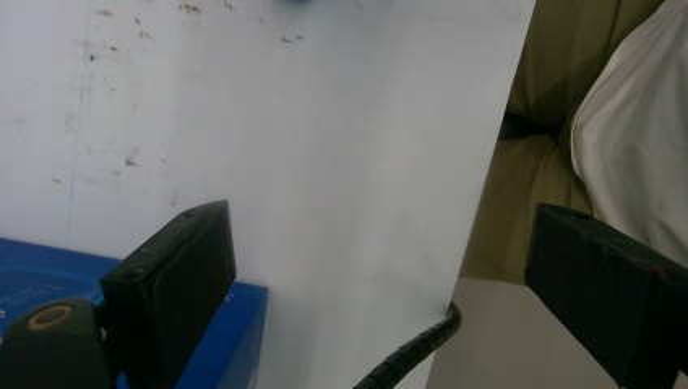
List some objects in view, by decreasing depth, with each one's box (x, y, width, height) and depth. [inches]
brown sofa: [461, 0, 203, 284], 13.5 in
white cloth: [571, 0, 117, 266], 12.4 in
blue box: [0, 238, 268, 151], 7.6 in

